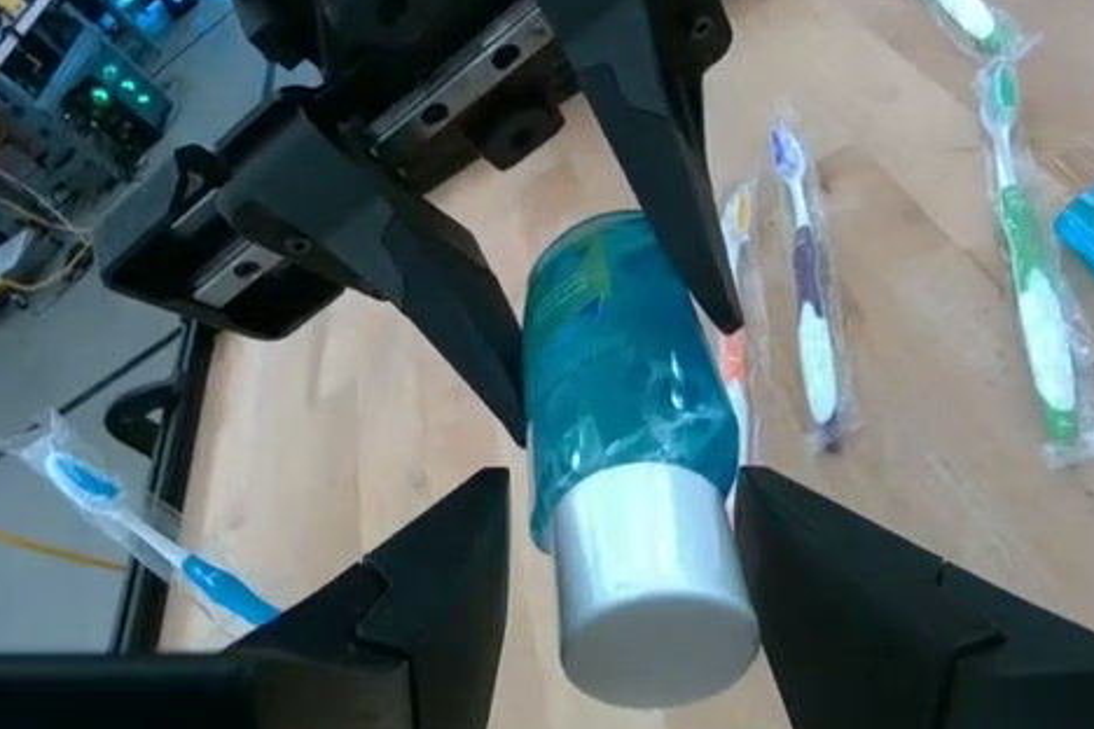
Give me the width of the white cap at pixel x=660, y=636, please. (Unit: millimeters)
Approximately 21 mm.
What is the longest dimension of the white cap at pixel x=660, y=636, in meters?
That's around 0.031 m.
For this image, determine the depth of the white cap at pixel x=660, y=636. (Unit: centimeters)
Roughly 8.8 cm.
